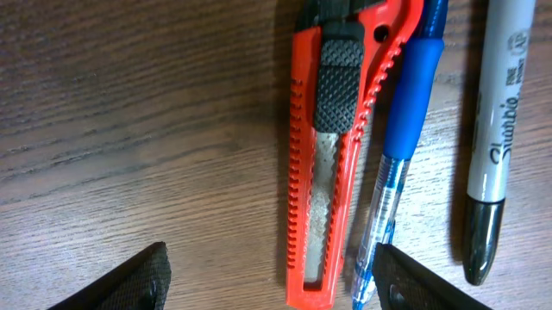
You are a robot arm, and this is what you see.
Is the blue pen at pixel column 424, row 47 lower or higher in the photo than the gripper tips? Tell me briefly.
In the photo, the blue pen at pixel column 424, row 47 appears higher than the gripper tips.
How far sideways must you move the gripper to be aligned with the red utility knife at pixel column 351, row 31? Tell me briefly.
Estimate: 2.4 cm to the right.
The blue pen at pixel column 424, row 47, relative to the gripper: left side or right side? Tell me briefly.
Right, I think.
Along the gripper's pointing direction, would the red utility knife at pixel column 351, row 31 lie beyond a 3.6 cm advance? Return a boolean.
false
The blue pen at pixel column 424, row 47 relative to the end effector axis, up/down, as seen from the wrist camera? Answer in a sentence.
You need 6.5 cm up.
